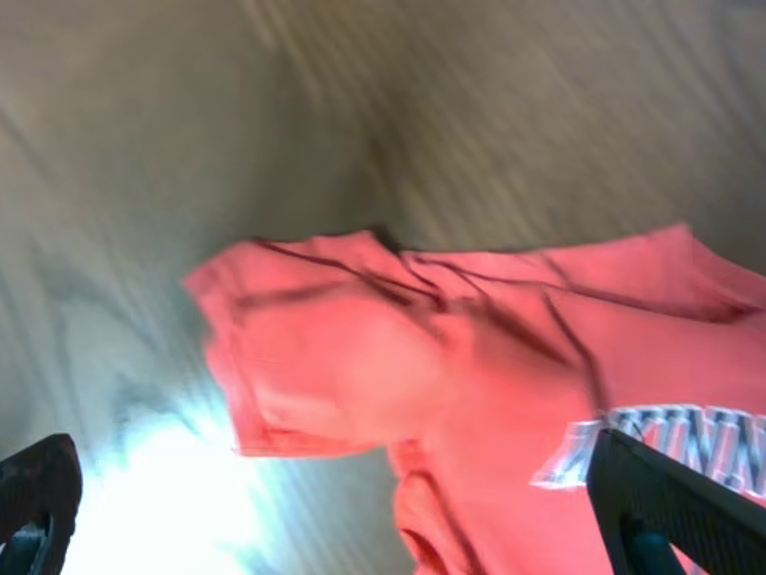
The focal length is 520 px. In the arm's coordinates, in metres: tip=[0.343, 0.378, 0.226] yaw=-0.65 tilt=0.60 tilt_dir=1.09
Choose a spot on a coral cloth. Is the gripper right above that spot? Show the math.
Coral cloth: at (457, 358)
Where the gripper would land: (372, 402)
Gap right in the picture ≈ 0.048 m
Gap up in the picture ≈ 0.026 m
Picture right, in the arm's axes = (cos(yaw), sin(yaw)) = (cos(-0.65), sin(-0.65)) = (0.796, -0.605)
Picture up, in the arm's axes = (-sin(yaw), cos(yaw)) = (0.605, 0.796)
Move = gap right · picture right + gap up · picture up = 0.048 · (0.796, -0.605) + 0.026 · (0.605, 0.796) = (0.054, -0.008) m
Target = tip + move = (0.343, 0.378) + (0.054, -0.008) = (0.397, 0.370) m
Distance to move = √(0.054² + (-0.008)²) = 0.055 m
Lined up (within 0.02 m)? 0.055 ≥ 0.02, so no
